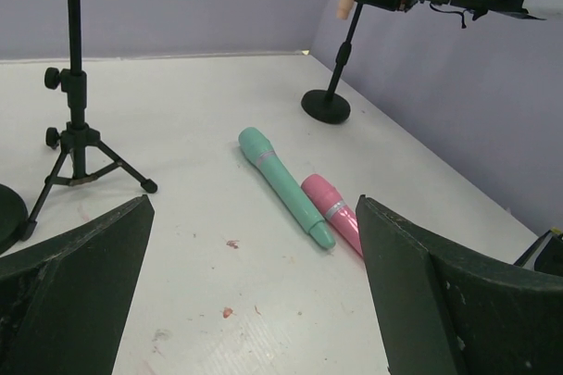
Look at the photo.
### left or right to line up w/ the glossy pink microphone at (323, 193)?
right

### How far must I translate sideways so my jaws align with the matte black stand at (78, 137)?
left 204 mm

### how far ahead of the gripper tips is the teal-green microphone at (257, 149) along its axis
approx. 300 mm

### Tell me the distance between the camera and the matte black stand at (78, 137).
approx. 398 mm

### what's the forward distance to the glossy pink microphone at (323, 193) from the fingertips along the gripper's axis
approx. 225 mm

